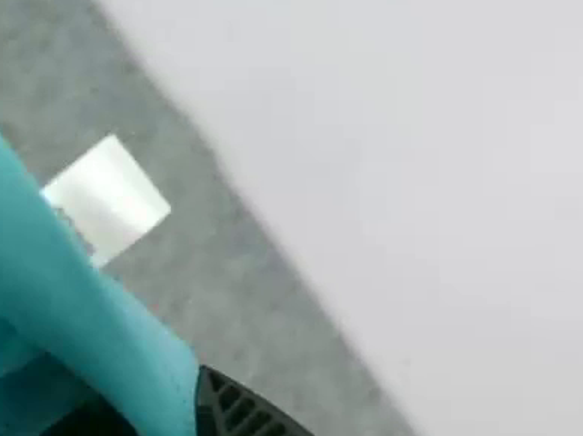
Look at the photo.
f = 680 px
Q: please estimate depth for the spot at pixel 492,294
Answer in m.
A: Approximately 0.407 m
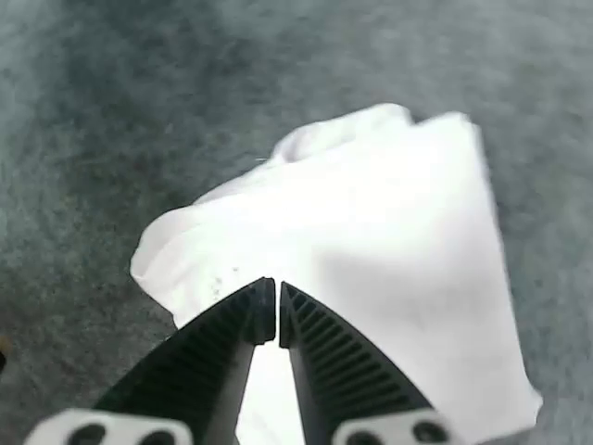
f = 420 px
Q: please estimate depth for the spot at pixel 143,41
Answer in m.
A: Approximately 0.181 m
